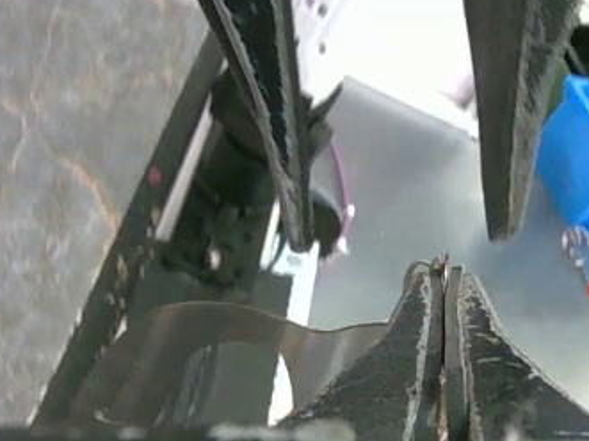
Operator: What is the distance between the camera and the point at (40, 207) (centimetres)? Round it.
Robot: It's roughly 59 cm from the lens.
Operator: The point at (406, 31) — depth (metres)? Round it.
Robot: 0.87 m, roughly.
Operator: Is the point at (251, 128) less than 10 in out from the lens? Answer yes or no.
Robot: No.
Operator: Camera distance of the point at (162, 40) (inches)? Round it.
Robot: Around 30 in.
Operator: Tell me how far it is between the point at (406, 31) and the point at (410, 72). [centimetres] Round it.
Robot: 5 cm
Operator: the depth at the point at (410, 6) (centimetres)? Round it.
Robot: Roughly 85 cm from the viewpoint.
